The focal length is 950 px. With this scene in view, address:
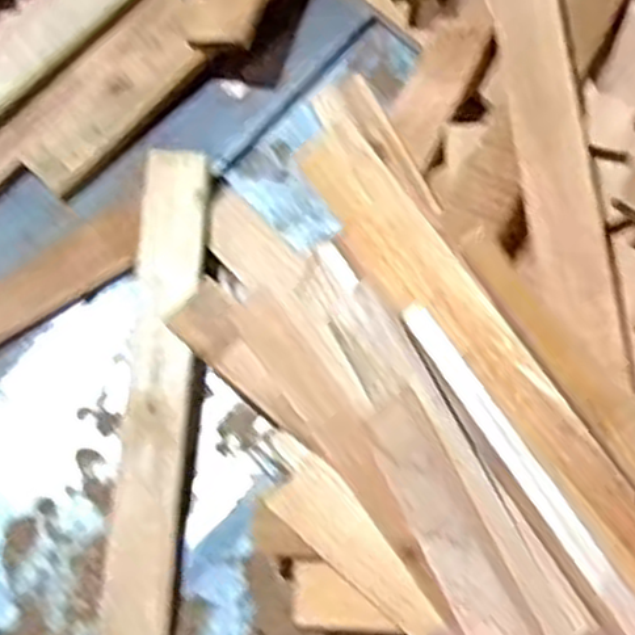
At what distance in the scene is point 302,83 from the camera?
33.32 inches

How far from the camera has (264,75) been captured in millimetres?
848

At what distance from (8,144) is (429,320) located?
1.387 ft

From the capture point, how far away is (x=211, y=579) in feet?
2.341

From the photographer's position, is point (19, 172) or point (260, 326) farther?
point (19, 172)

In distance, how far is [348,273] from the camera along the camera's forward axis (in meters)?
0.634

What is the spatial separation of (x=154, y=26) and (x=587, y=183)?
40.8 cm

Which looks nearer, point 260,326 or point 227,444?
point 260,326

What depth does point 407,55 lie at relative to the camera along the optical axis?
84.6 cm

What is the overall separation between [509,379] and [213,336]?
0.226m

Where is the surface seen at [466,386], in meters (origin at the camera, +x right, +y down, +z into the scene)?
(0.091, 0.042, 0.569)

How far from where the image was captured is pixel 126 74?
2.775ft

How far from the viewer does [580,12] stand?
0.755 metres

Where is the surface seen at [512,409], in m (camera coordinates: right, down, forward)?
(0.123, 0.058, 0.584)

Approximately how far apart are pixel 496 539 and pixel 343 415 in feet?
0.485

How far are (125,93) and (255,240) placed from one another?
0.187 m

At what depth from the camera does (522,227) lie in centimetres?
68.6

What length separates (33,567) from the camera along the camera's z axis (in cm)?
72.9

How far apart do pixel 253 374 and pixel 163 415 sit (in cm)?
9.7

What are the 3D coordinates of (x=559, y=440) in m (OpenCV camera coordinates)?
(0.149, 0.075, 0.567)
